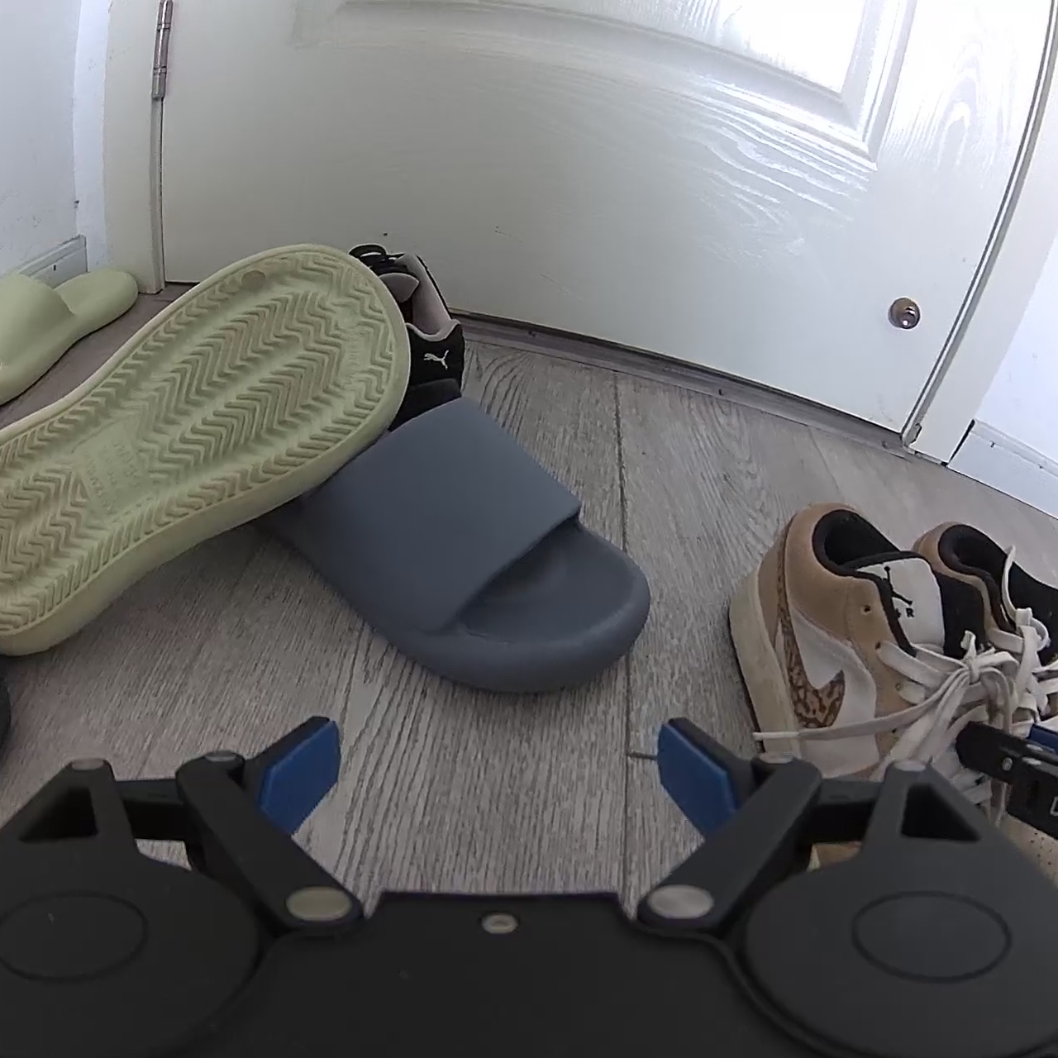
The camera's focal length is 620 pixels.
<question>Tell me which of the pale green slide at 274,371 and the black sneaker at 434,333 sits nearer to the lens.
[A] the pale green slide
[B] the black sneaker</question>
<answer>A</answer>
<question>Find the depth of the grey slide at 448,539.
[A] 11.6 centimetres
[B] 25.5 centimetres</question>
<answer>B</answer>
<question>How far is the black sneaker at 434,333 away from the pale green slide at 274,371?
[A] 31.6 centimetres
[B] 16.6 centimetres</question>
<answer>B</answer>
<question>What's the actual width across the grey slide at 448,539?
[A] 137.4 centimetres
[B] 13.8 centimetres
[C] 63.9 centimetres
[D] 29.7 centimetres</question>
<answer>B</answer>
